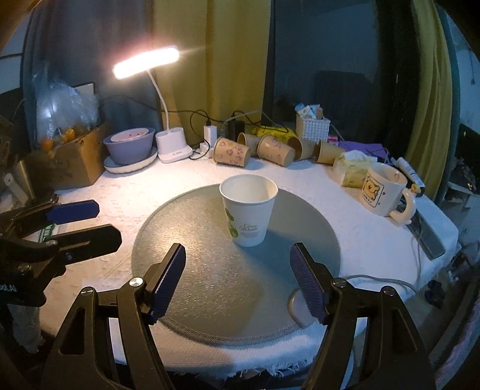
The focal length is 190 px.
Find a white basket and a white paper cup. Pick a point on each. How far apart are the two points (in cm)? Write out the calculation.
White basket: pixel (309, 129), depth ≈ 52.1 cm
White paper cup: pixel (249, 195), depth ≈ 26.2 cm
Difference across the image ≈ 29.2 cm
Depth difference = 52.1 - 26.2 = 25.9 cm
Distance = √(difference across the image² + depth difference²) = √(29.2² + 25.9²) = 39.0 cm
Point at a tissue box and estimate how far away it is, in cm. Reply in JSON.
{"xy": [349, 174], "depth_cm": 37.1}
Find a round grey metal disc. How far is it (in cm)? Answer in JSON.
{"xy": [232, 293], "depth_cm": 19.2}
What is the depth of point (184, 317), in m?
0.16
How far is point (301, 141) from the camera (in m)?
0.47
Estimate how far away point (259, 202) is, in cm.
20.1
